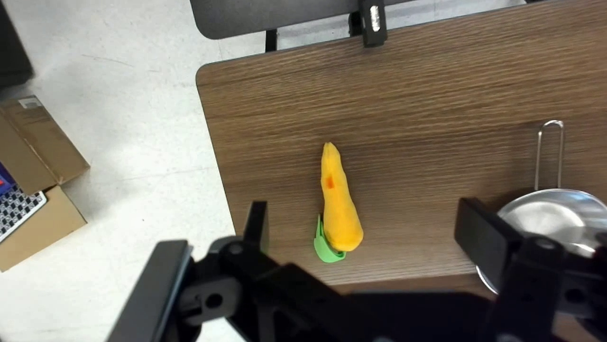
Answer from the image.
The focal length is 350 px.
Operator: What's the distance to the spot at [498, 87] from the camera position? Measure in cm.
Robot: 33.5 cm
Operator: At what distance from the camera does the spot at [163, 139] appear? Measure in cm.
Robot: 117.0 cm
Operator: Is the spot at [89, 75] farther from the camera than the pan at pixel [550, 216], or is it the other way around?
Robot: the spot at [89, 75]
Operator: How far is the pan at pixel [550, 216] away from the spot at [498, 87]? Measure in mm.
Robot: 146 mm
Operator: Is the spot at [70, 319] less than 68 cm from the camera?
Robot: no
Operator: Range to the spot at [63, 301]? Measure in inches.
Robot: 59.6 in
